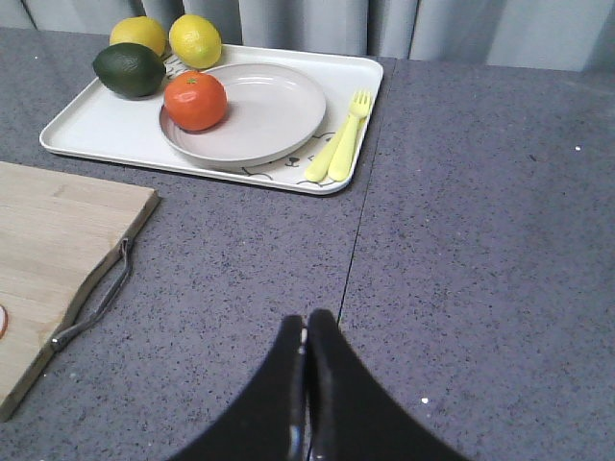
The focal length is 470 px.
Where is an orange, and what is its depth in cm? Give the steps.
Location: (195, 96)
Opposite edges: (174, 79), (217, 122)
Apparent size = √((217 − 174)² + (122 − 79)²) = 61 px
Physical size ≈ 6.8 cm
Depth = focal length × physical size / apparent size = 470 × 6.8 / 61 = 52.4 cm
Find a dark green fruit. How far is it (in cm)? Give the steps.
Location: (127, 67)
Opposite edges: (116, 93), (140, 45)
Apparent size = √((140 − 116)² + (93 − 45)²) = 54 px
Physical size ≈ 6.6 cm
Depth = focal length × physical size / apparent size = 470 × 6.6 / 54 = 57.4 cm
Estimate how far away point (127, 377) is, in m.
0.367
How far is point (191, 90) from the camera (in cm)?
53.5
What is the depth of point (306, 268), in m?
0.430
